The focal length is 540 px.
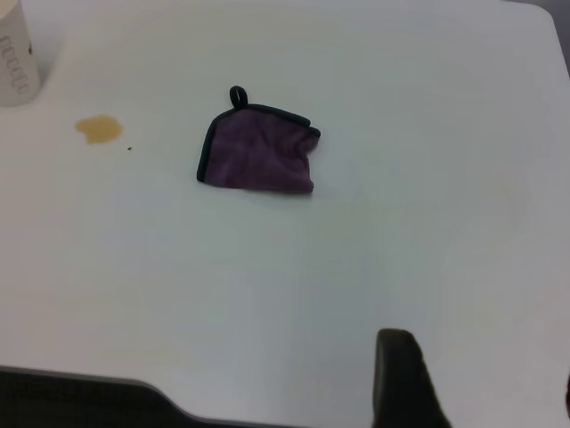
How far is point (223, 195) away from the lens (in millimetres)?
556

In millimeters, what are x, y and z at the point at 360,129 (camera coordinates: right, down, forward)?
(90, -100, 611)

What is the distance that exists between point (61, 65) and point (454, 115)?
45.9 cm

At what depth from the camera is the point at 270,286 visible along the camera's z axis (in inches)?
19.97

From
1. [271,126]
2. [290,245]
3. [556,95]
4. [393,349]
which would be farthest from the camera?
[556,95]

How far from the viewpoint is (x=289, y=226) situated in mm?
541

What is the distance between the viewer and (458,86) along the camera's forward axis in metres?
0.654

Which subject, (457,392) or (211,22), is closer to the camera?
(457,392)

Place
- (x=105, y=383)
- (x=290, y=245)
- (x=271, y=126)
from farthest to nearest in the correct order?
(x=271, y=126) > (x=290, y=245) > (x=105, y=383)

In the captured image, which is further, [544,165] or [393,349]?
[544,165]

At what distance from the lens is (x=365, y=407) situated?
17.95 inches

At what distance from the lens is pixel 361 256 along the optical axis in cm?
52.9

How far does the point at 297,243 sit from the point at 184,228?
0.112m

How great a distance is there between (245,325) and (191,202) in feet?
0.461

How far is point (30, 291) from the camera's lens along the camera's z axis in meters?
0.492

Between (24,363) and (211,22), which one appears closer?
(24,363)

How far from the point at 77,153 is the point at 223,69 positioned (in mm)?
198

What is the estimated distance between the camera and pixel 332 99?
2.076 feet

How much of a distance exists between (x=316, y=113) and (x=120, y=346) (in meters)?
0.328

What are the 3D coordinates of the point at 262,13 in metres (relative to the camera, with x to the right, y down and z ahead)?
(-0.023, -0.264, 0.701)

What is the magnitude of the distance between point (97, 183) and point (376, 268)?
293 mm

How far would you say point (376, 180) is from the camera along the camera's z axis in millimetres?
577

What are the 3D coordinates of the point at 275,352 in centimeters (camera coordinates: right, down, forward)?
(-0.4, 11.8, 47.6)
